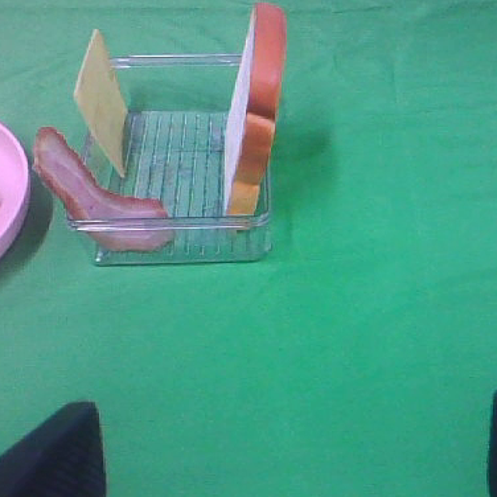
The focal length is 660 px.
(1) Lining up with the cheese slice at pixel (x=101, y=82) — what's the left/right and up/down move for the gripper? Answer in a sentence.
Solution: The move is 13.5 cm left and 2.5 cm up.
(2) Please estimate how far the cheese slice at pixel (x=101, y=82) lies ahead of the gripper tips along its pointing axis. Tell me briefly.
Solution: 42.8 cm or so.
